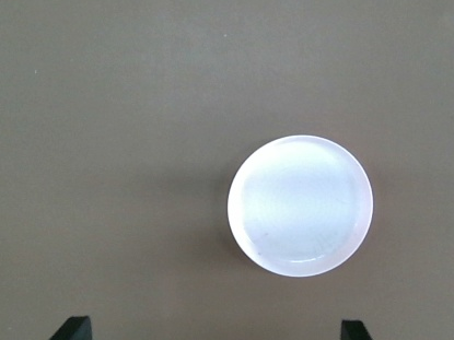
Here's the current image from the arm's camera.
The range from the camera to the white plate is fifty-five centimetres.
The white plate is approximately eighteen centimetres in width.
